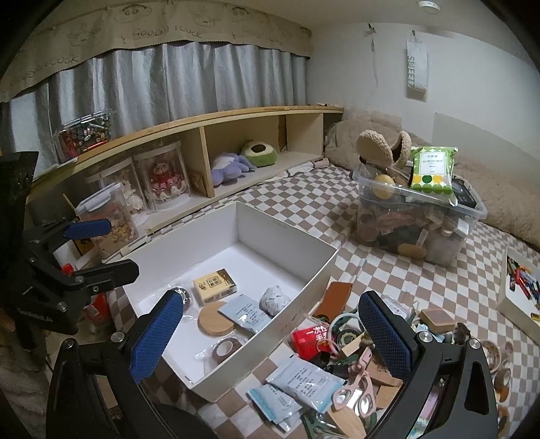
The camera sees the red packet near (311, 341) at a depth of 30.0 cm.
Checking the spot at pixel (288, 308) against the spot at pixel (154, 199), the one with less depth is the spot at pixel (288, 308).
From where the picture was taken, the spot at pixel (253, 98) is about 96.1 cm away.
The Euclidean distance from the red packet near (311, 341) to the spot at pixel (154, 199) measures 63.5 cm.
